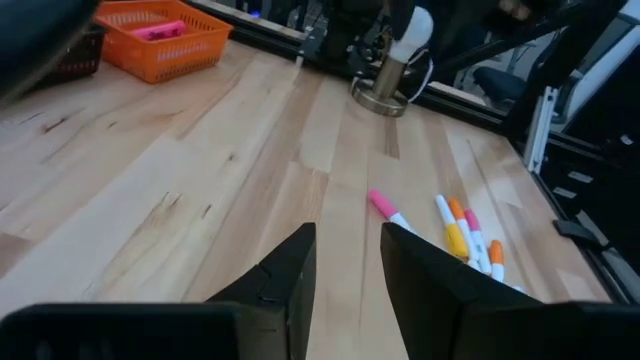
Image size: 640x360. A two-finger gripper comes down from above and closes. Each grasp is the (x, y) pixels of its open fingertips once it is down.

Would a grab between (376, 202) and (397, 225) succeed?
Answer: No

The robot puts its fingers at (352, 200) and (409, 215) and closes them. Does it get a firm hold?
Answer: No

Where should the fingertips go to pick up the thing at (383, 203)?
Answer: [[366, 186], [400, 231]]

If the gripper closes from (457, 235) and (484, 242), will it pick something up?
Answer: No

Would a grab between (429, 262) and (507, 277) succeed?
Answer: No

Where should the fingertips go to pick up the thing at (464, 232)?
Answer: [[434, 226], [507, 251]]

